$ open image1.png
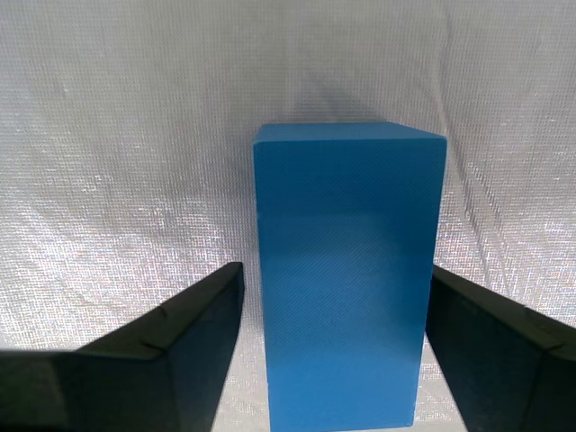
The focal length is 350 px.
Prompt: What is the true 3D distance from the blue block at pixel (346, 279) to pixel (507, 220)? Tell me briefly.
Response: Around 0.075 m, point to point.

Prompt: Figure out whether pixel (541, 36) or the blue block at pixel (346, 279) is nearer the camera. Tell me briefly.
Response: The blue block at pixel (346, 279), I think.

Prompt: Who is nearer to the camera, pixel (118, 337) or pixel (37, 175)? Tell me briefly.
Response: The closer one is pixel (118, 337).

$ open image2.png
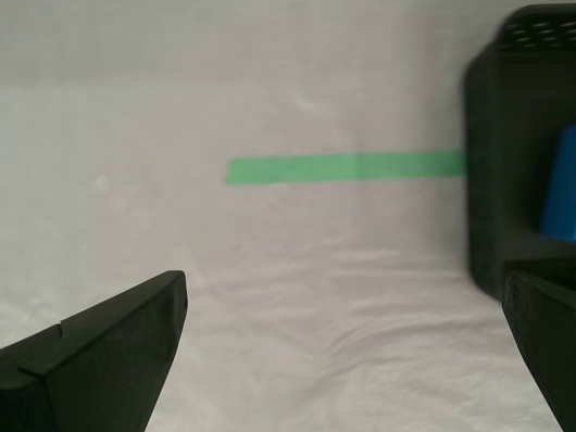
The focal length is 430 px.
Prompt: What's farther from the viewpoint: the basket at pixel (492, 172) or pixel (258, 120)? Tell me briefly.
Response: Pixel (258, 120) sits farther back.

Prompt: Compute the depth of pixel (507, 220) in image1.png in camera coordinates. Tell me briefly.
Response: Pixel (507, 220) in image1.png sits about 0.122 m away.

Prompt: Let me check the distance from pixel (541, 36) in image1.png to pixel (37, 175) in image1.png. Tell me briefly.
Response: They're about 0.159 m apart.

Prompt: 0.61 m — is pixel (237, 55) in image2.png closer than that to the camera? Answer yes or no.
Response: Yes.

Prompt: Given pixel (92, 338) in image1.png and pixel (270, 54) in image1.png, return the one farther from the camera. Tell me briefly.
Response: Pixel (92, 338) in image1.png.

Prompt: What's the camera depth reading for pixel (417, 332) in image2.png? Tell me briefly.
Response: I'd estimate 0.307 m.

